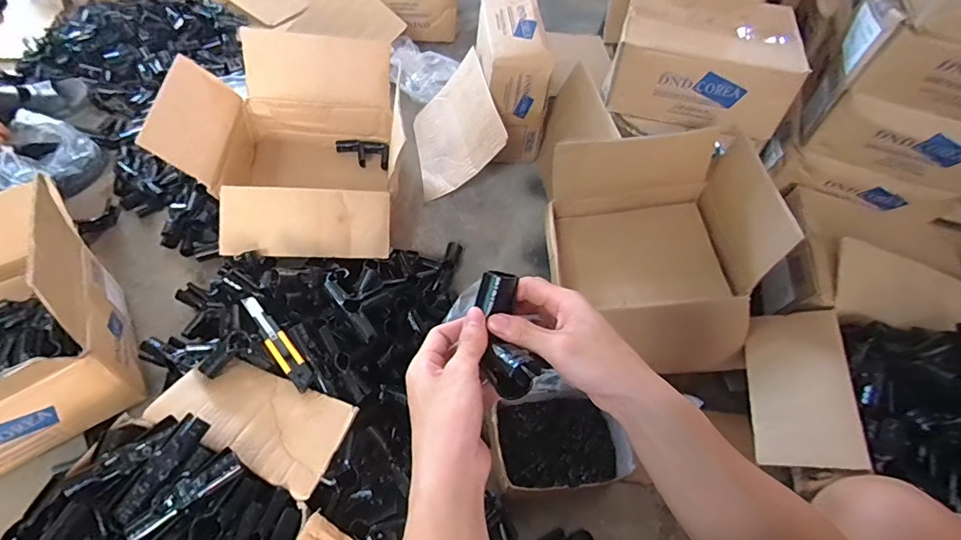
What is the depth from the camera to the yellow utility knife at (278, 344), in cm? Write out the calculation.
Edges: (244, 298), (310, 387)
Real span parallel to the image plane ~ 17.4 cm
Apparent span = sqrt((310 - 244)**2 + (387 - 298)**2) = 111 px
Focal length ~ 480 px
Depth = focal length * real span / apparent span = 480 * 17.4 / 111 = 75.2 cm
